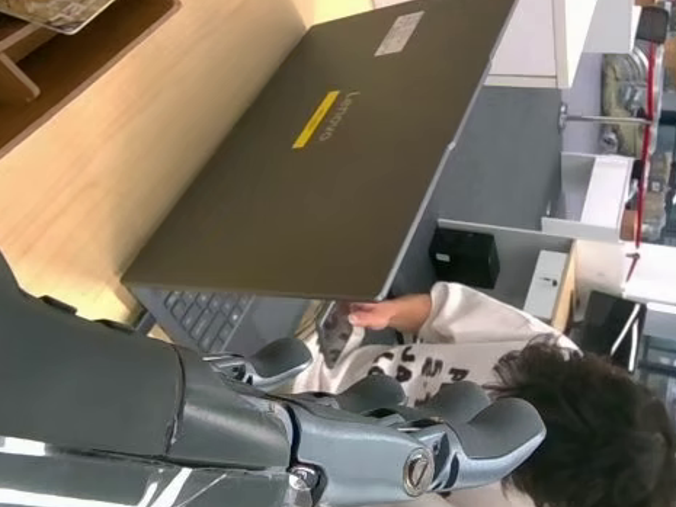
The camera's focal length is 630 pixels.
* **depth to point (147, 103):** 509 millimetres
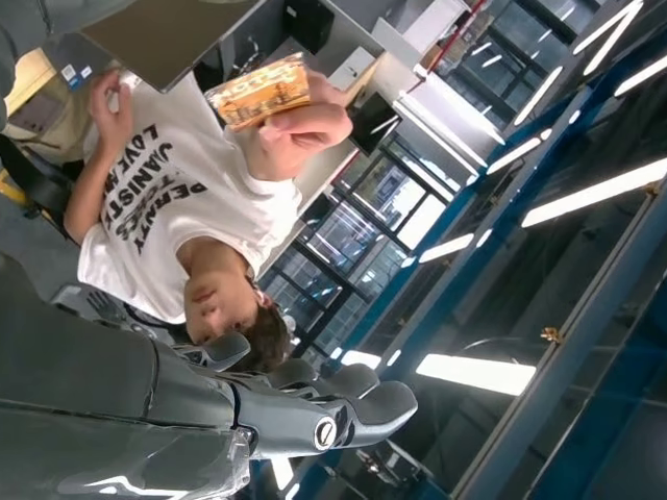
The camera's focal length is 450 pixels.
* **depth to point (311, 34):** 3023 millimetres
